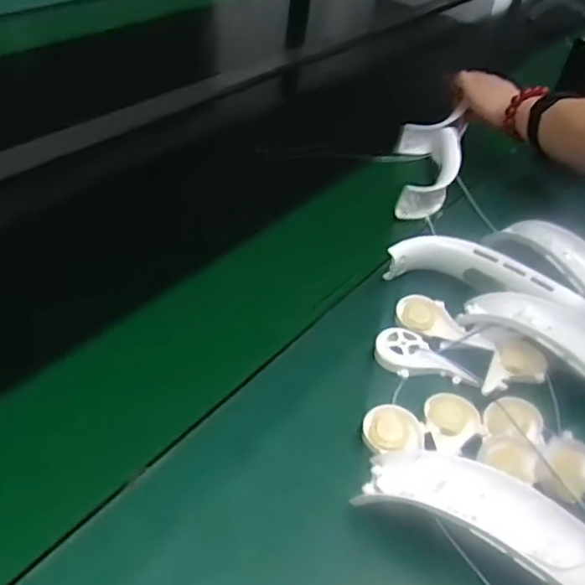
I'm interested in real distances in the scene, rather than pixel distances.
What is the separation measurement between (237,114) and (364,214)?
1147 mm

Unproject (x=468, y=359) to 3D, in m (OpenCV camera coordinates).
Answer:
(0.153, 0.058, 0.535)

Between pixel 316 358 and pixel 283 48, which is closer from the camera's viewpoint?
pixel 316 358

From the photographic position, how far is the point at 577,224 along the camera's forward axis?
2.770 feet

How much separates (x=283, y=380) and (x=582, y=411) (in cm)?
28.8

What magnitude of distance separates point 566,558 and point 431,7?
1383mm

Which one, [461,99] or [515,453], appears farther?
[461,99]

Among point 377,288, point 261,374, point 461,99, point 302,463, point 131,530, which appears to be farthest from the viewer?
point 461,99

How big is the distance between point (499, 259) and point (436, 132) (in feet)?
1.05

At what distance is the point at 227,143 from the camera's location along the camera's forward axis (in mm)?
1852

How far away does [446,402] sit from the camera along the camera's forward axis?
1.625 ft

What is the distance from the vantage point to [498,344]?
0.58 m

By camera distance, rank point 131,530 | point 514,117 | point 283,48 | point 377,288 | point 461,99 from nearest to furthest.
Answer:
point 131,530
point 377,288
point 514,117
point 461,99
point 283,48

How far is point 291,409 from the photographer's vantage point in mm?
485

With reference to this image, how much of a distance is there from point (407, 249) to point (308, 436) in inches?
9.08

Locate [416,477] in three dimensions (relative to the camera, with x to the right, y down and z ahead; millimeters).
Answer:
(85, 127, 420)

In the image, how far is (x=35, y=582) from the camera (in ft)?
1.21

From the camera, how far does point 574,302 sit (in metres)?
0.56

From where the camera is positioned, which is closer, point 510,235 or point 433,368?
point 433,368

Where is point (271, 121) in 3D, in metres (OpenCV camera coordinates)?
(-0.060, -0.500, 1.796)

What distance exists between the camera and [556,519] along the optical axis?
0.41 metres

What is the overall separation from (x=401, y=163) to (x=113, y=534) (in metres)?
0.64

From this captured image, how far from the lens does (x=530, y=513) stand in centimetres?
41.5
